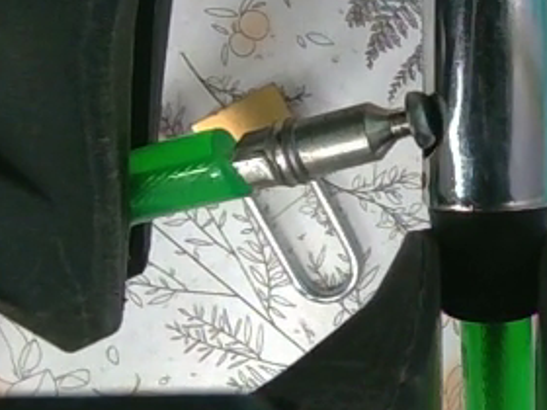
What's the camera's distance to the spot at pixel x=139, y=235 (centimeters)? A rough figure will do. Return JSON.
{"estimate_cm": 17}
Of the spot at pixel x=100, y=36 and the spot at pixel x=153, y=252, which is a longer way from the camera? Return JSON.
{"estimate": "spot at pixel x=153, y=252"}
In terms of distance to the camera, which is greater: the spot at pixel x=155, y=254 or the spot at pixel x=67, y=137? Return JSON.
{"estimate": "spot at pixel x=155, y=254"}
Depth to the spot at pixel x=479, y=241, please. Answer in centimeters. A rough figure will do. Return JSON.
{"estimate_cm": 13}
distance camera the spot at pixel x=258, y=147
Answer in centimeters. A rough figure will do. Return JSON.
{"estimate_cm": 14}
